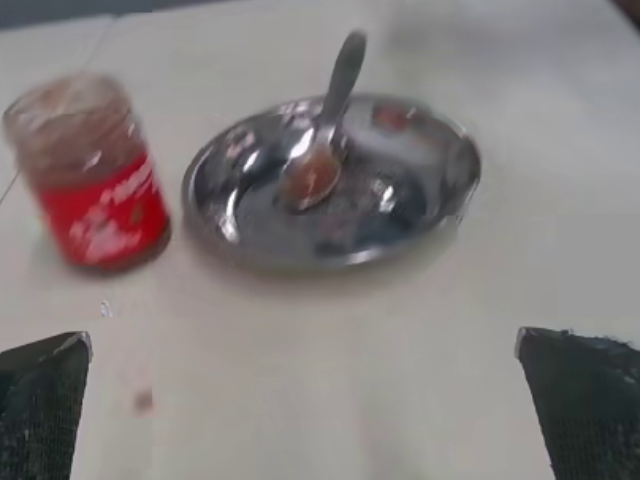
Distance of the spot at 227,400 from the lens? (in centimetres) approx. 23.3 cm
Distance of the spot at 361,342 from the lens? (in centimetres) approx. 25.0 cm
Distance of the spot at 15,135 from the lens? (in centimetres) approx. 25.6 cm
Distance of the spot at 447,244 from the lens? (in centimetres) approx. 29.1 cm
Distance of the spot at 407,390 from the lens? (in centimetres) approx. 23.0 cm
